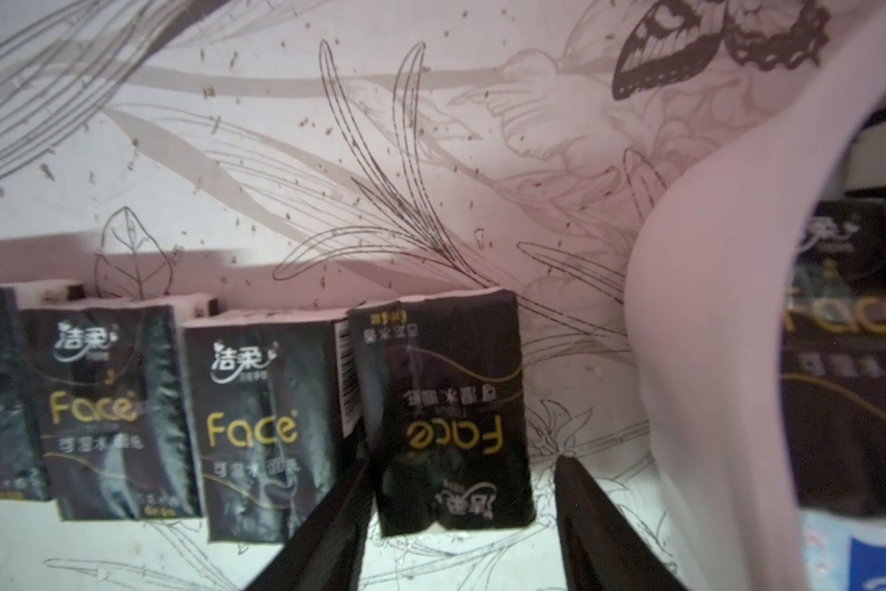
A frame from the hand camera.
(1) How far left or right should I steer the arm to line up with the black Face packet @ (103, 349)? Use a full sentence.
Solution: The left/right gap between the gripper fingers and the black Face packet @ (103, 349) measures 10.4 cm to the left.
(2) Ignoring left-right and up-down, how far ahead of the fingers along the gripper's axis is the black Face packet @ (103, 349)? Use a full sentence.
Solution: Along the gripper's pointing direction, the black Face packet @ (103, 349) lies ahead of the fingertips by 1.4 cm.
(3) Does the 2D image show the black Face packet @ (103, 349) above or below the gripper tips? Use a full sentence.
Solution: In the 2D image, the black Face packet @ (103, 349) is above the gripper tips.
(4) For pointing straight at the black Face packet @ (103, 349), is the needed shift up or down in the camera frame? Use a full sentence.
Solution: Going by the hand-eye camera, the hand must shift toward the black Face packet @ (103, 349) up.
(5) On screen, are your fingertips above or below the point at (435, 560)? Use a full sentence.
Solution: In the camera image, the fingertips are above the point at (435, 560).
